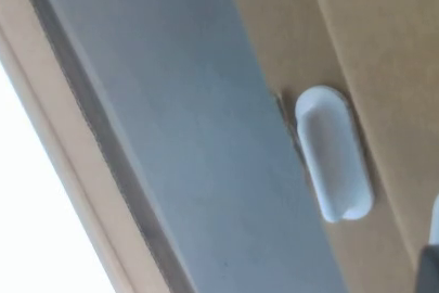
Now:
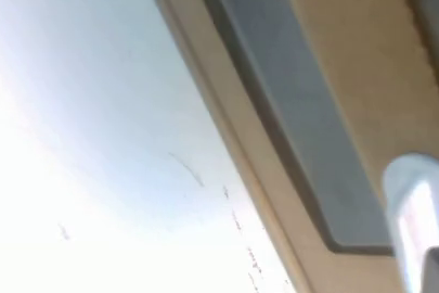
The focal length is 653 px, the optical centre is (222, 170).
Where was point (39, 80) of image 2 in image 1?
out of view
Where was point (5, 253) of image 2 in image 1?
out of view
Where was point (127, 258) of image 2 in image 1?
out of view
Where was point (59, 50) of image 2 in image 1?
out of view
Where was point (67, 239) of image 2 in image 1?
out of view
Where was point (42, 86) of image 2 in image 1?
out of view
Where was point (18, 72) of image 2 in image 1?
out of view
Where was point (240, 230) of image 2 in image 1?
out of view
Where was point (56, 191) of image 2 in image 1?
out of view
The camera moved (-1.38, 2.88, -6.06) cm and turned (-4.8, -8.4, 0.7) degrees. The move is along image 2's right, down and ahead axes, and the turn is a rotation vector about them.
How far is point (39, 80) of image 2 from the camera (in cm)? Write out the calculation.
Same point in image 1: out of view, so can't triangulate
Depth by eye: about 27.4 cm
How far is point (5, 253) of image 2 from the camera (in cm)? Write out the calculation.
Same point in image 1: out of view, so can't triangulate
Depth by eye: about 25.9 cm
